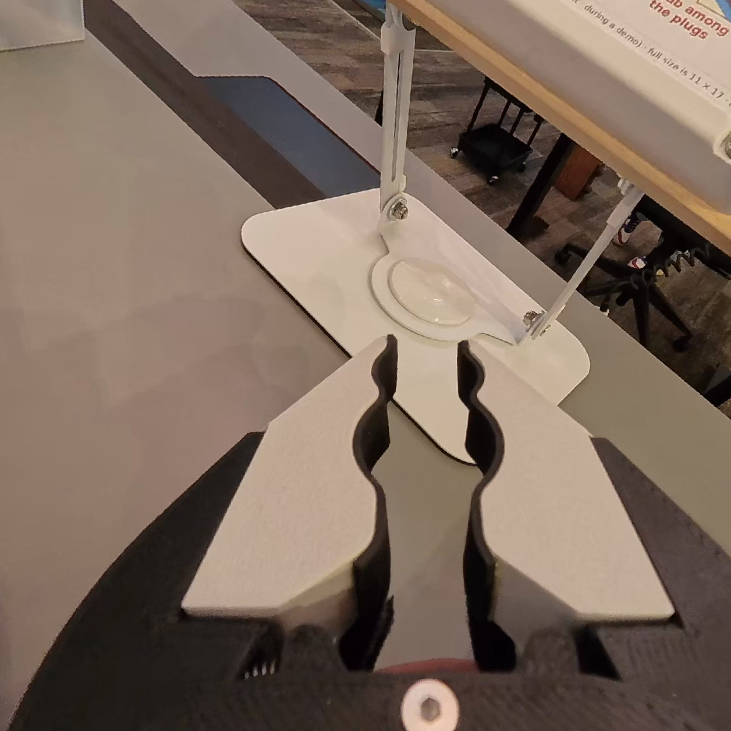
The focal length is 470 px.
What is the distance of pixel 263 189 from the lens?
0.36m

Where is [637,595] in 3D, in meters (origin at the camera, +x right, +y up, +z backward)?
(0.038, -0.032, -0.059)

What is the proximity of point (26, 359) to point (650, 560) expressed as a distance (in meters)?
0.26

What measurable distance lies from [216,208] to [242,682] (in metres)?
0.32

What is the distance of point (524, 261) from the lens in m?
0.40

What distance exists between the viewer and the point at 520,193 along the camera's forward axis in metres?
2.31

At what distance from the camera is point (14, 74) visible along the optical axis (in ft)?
1.20

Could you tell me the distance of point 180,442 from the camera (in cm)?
22.3

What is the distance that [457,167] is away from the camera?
2283 millimetres

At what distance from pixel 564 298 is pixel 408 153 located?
0.871 ft

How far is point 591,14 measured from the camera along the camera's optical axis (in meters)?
0.17

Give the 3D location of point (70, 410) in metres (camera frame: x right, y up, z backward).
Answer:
(-0.123, -0.020, -0.221)

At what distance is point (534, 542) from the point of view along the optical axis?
0.07 m

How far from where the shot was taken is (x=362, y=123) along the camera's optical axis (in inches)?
18.71

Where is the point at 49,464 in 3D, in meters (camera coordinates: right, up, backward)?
(-0.122, -0.040, -0.205)

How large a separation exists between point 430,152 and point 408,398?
2.30m

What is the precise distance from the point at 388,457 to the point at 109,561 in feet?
0.41
